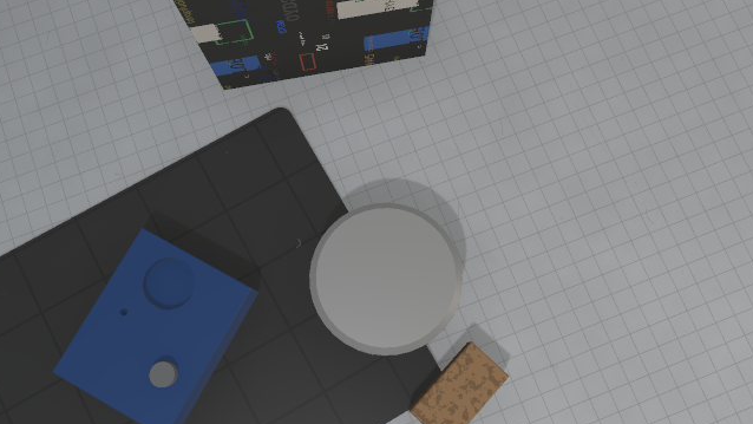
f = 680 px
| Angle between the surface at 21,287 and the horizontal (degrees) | 0 |
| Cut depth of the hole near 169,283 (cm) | 0.5 |
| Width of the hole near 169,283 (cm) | 3.0 |
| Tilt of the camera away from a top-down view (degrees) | 13 |
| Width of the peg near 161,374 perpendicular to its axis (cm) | 1.4 |
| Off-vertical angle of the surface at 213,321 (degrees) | 90 |
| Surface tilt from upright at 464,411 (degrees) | 90 |
